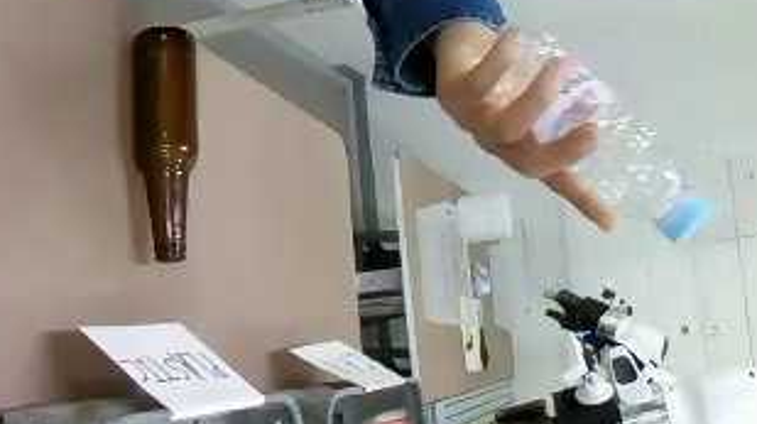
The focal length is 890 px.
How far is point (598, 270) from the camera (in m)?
3.58
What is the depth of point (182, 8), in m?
2.44
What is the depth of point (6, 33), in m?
0.55
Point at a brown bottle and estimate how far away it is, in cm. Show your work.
Location: (162, 52)
Endpoints: (135, 144), (197, 144)
Apparent span = 197 - 135 = 62 px
Actual span ≈ 5.1 cm
Depth = focal length × actual span / apparent span = 890 × 5.1 / 62 = 73.2 cm
